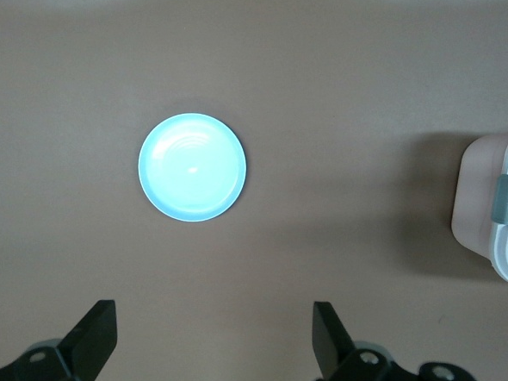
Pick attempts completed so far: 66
Where is the light blue plate at (191,166) left-right relative to the gripper fingers, and how far in inches? Answer in JSON. Use signs: + is right.
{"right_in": -2.6}
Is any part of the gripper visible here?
Yes, two black gripper fingers show at the bottom of the photo.
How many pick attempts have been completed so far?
66 pick attempts
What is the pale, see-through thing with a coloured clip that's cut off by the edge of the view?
It looks like a plastic container with a clip-on lid.
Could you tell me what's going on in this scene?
A robot gripper is over a plain greyish surface, with its two black fingers showing at the bottom. A round light blue dish sits on the surface to the left, and a pale container with a teal clip is partly in view on the right.
